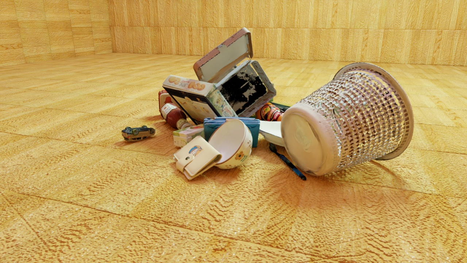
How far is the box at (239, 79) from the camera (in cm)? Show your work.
Edges: (215, 47), (260, 108)
Actual size: about 21.8 cm
Apparent size = sqrt((260 - 215)^2 + (108 - 47)^2) = 76 px
Focal length: about 330 px
Depth = focal length * actual size / apparent size = 330 * 21.8 / 76 = 94.7 cm
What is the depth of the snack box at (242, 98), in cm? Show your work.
Edges: (232, 109), (270, 82)
Actual size: about 15.0 cm
Apparent size = sqrt((270 - 232)^2 + (109 - 82)^2) = 47 px
Depth = focal length * actual size / apparent size = 330 * 15.0 / 47 = 105.3 cm
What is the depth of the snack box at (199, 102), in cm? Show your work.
Edges: (163, 83), (237, 116)
Actual size: about 22.0 cm
Apparent size = sqrt((237 - 163)^2 + (116 - 83)^2) = 81 px
Depth = focal length * actual size / apparent size = 330 * 22.0 / 81 = 89.6 cm
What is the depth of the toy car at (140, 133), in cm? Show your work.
Edges: (121, 134), (155, 132)
Actual size: about 9.0 cm
Apparent size = sqrt((155 - 121)^2 + (134 - 132)^2) = 34 px
Depth = focal length * actual size / apparent size = 330 * 9.0 / 34 = 87.4 cm
